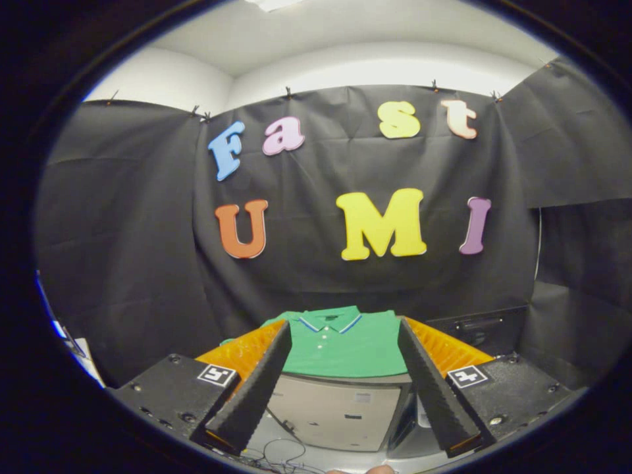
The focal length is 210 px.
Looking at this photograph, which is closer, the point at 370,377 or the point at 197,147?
the point at 370,377

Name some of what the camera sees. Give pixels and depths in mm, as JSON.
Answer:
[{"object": "green polo shirt", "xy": [344, 346], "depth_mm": 398}, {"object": "dark box", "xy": [482, 329], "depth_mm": 452}]

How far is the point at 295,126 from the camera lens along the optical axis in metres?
0.943

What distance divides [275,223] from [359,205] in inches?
15.86

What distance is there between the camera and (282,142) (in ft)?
3.168

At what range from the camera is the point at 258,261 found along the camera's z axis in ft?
3.424

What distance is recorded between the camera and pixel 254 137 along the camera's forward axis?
3.337 feet

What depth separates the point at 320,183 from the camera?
925 millimetres

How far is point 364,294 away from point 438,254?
402mm

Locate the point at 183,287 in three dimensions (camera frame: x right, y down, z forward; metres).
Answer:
(-0.753, 0.308, 0.974)

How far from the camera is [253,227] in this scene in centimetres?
103.5

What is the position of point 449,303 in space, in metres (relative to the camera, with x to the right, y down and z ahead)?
(0.646, 0.384, 0.842)

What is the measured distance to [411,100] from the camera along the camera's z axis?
2.539ft

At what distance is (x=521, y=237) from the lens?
2.101ft

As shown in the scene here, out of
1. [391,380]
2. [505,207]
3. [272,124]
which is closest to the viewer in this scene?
[391,380]

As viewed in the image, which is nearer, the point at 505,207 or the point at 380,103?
the point at 505,207

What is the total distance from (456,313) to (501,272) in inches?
13.15

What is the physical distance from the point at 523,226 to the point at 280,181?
3.984 feet
